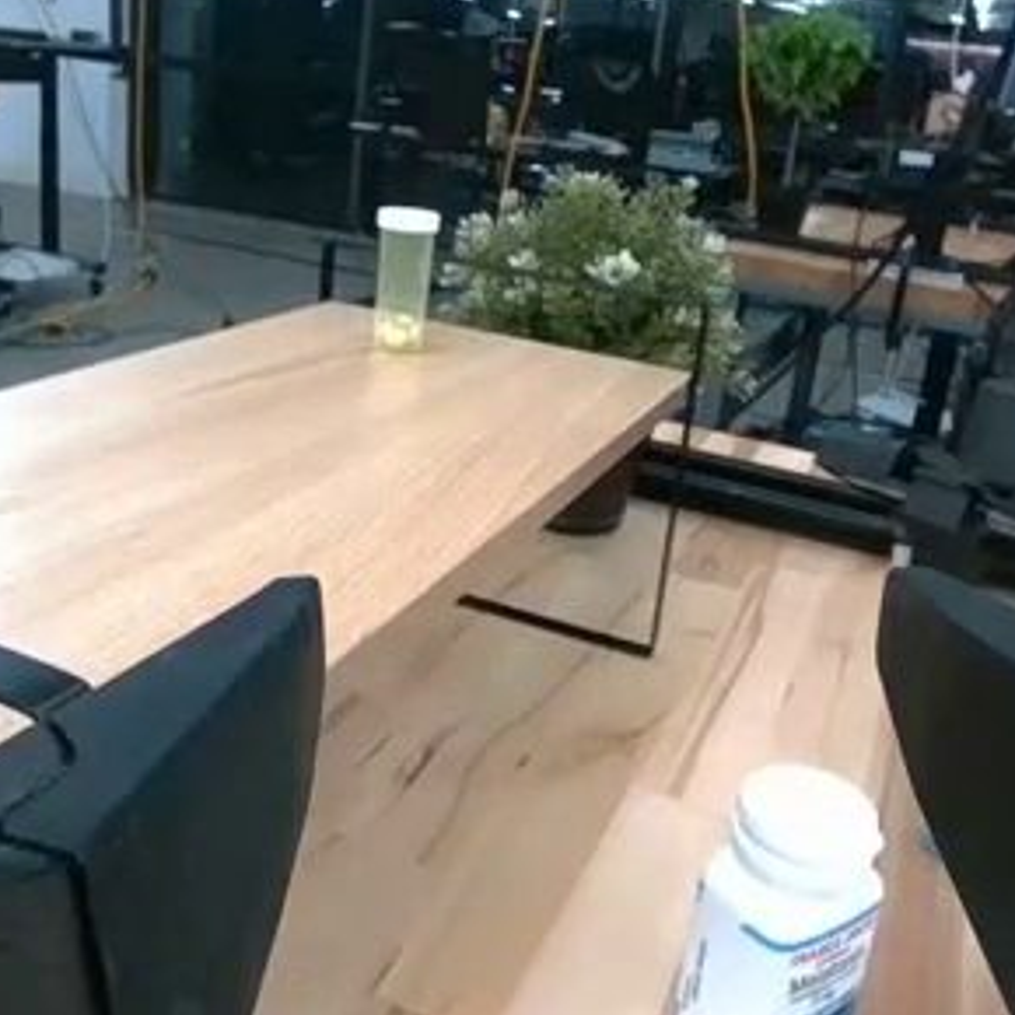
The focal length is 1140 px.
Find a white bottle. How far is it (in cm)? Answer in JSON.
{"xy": [792, 887], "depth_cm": 31.1}
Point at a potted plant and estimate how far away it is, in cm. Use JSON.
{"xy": [593, 271], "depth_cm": 62.4}
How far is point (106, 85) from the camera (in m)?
4.234
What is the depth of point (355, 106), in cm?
436.5
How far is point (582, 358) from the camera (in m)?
0.530
